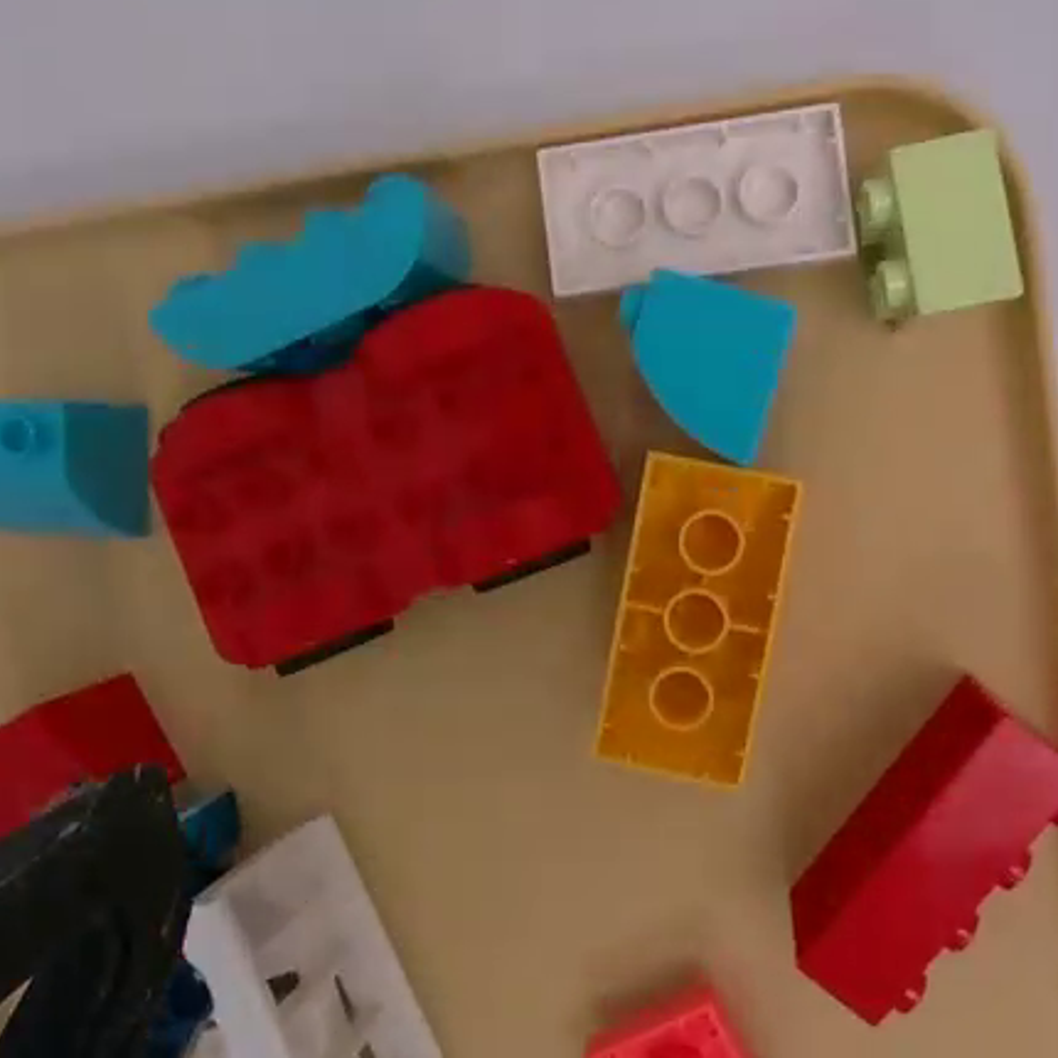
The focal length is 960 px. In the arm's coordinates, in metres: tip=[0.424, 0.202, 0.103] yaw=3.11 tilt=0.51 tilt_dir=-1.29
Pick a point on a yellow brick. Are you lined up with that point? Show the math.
Yellow brick: pixel (697, 618)
Where the gripper would land: (732, 658)
Gap right in the image ≈ -0.007 m
Gap up in the image ≈ 0.008 m
Image right, in the arm's axes = (cos(yaw), sin(yaw)) = (cos(3.11), sin(3.11)) = (-1.000, 0.032)
Image up, in the arm's axes = (-sin(yaw), cos(yaw)) = (-0.032, -1.000)
Move = gap right · image right + gap up · image up = -0.007 · (-1.000, 0.032) + 0.008 · (-0.032, -1.000) = (0.007, -0.008) m
New position = tip + move = (0.424, 0.202) + (0.007, -0.008) = (0.431, 0.194) m
Distance to move = √(0.007² + (-0.008)²) = 0.011 m
Lined up (within 0.02 m)? 0.011 < 0.02, so yes
